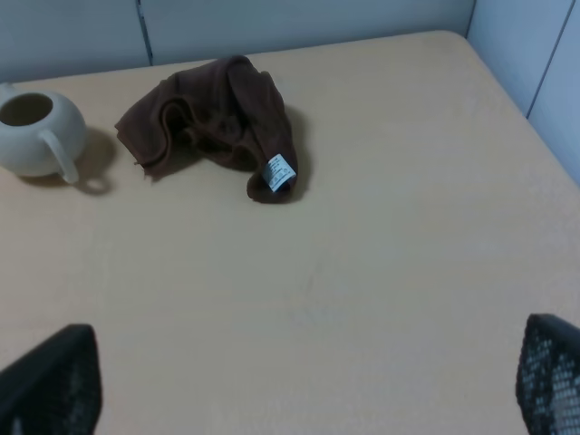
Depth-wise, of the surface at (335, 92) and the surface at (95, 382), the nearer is the surface at (95, 382).
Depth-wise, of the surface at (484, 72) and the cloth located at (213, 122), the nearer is the cloth located at (213, 122).
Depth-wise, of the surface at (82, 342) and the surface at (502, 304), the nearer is the surface at (82, 342).
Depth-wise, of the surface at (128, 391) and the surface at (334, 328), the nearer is the surface at (128, 391).
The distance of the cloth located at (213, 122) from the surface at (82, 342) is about 44 cm.
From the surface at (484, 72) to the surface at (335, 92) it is 18 cm.
